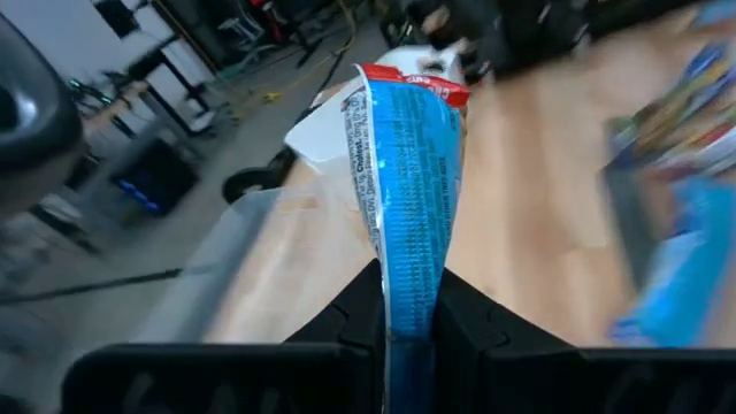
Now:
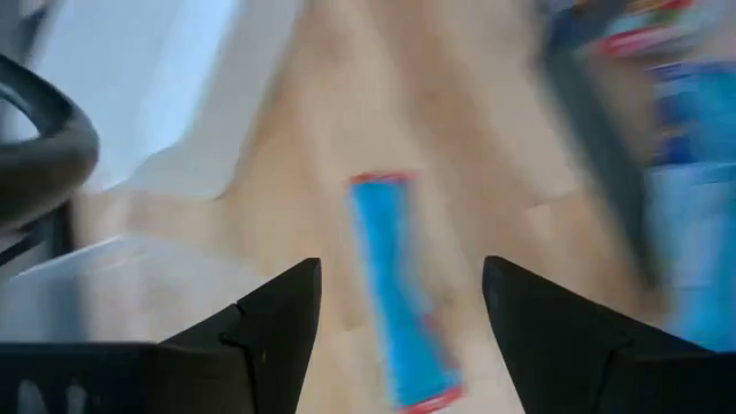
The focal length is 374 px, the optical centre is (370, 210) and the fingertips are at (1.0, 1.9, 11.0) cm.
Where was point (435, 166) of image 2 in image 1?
[511, 221]
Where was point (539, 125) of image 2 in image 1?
[591, 208]
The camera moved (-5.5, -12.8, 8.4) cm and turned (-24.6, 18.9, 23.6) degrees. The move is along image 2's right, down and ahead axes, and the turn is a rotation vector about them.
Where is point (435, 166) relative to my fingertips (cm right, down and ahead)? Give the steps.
In image 1: (511, 221)
Lens distortion: small
Without the rotation = (511, 221) rotated by (24.6, -18.9, -23.6) degrees = (349, 23)
Parallax in y = 23 − 166 = -143 px
Pixels from centre = 23 − 210 = -187 px
Depth = (focal length × move down − pixels from centre × move ahead) / parallax = (374 × (-12.8) − (-187) × 8.4) / (-143) = (-4787.2 − (-1570.8)) / (-143) = -3216.4 / (-143) = 22.5 cm
Right of the camera = (x − centre x) × depth / focal length = (435 − 370) × 22.5 / 374 = 3.9 cm
Down from the camera = (y − centre y) × depth / focal length = (166 − 210) × 22.5 / 374 = -2.6 cm
Offset = (right, down, depth) − fingertips = (3.9, -2.6, 22.5) − (1.0, 1.9, 11.0) = (2.9, -4.5, 11.5) cm
Would closing now pinch that exact spot? no
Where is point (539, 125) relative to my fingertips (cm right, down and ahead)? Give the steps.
In image 1: (591, 208)
Lens distortion: small
Without the rotation = (591, 208) rotated by (24.6, -18.9, -23.6) degrees = (416, -18)
Parallax in y = -18 − 125 = -143 px
Pixels from centre = -18 − 210 = -228 px
Depth = (focal length × move down − pixels from centre × move ahead) / parallax = (374 × (-12.8) − (-228) × 8.4) / (-143) = (-4787.2 − (-1915.2)) / (-143) = -2872 / (-143) = 20.1 cm
Right of the camera = (x − centre x) × depth / focal length = (539 − 370) × 20.1 / 374 = 9.1 cm
Down from the camera = (y − centre y) × depth / focal length = (125 − 210) × 20.1 / 374 = -4.6 cm
Offset = (right, down, depth) − fingertips = (9.1, -4.6, 20.1) − (1.0, 1.9, 11.0) = (8.1, -6.5, 9.1) cm
Would closing now pinch that exact spot? no
